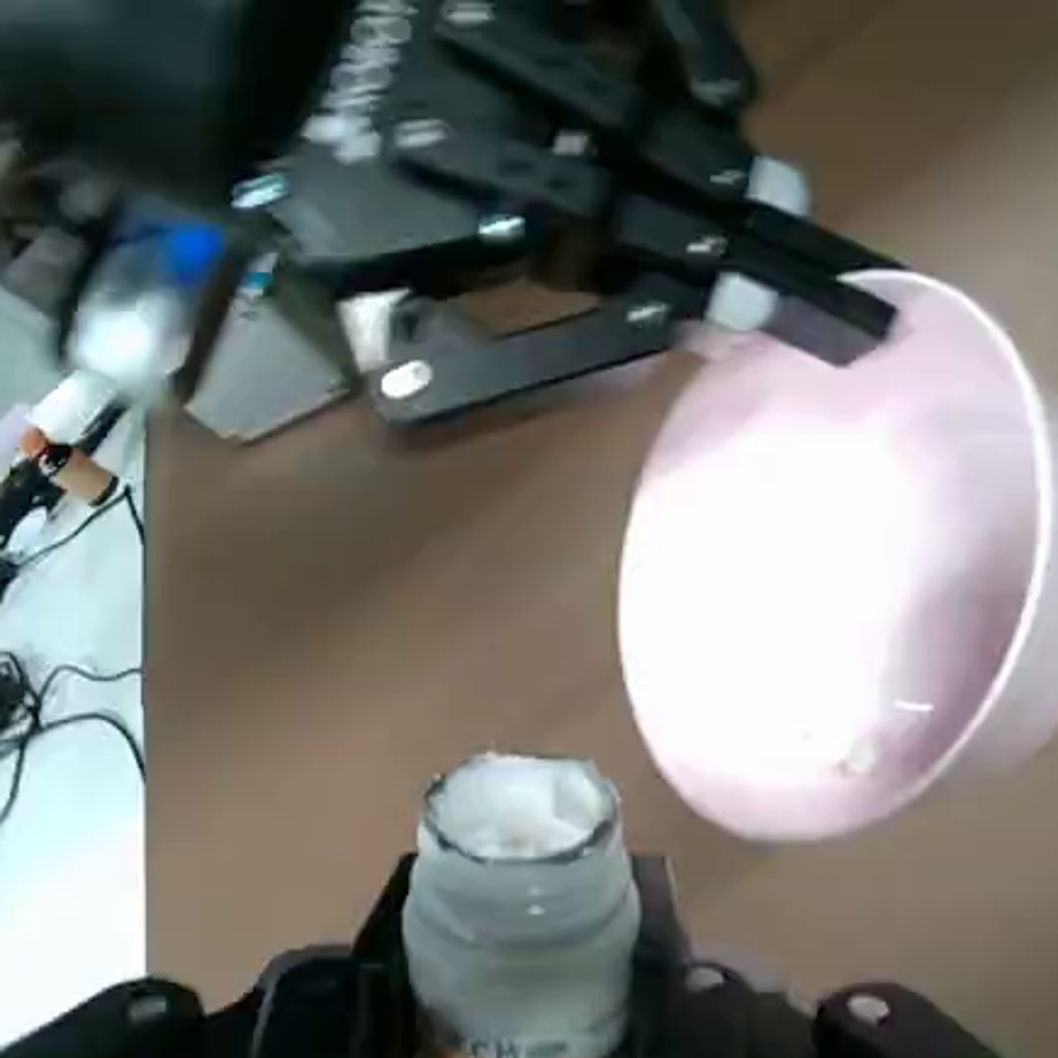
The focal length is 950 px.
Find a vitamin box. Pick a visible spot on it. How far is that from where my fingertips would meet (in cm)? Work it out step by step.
Where the fingertips would meet: at (538, 903), depth ≈ 15.6 cm
Vitamin box: at (514, 901), depth ≈ 11.7 cm
Ahead = object depth - fingertip depth = 11.7 - 15.6 = -3.9 cm
Right of the fingertips ≈ -0.1 cm
Down from the fingertips ≈ -1.3 cm
Distance = √(ahead² + right² + down²) = √((-3.9)² + (-0.1)² + (-1.3)²) = 4.1 cm
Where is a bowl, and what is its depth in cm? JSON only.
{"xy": [854, 611], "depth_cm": 27.1}
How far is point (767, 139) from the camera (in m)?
0.708
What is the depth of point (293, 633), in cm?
70.8
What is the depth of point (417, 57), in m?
0.196
